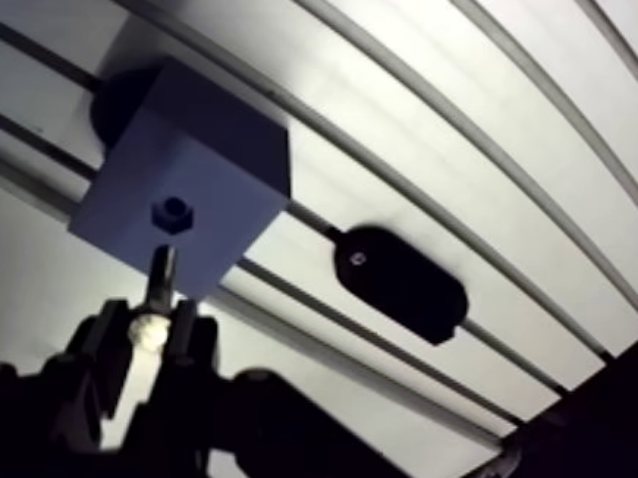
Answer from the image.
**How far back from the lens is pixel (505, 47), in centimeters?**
28.0 cm

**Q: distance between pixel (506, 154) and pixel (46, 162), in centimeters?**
26.9 cm

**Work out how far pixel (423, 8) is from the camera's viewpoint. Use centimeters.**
25.9 cm

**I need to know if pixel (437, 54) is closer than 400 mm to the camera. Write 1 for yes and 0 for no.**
1

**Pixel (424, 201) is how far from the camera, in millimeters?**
335 mm

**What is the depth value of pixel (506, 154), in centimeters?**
32.0 cm

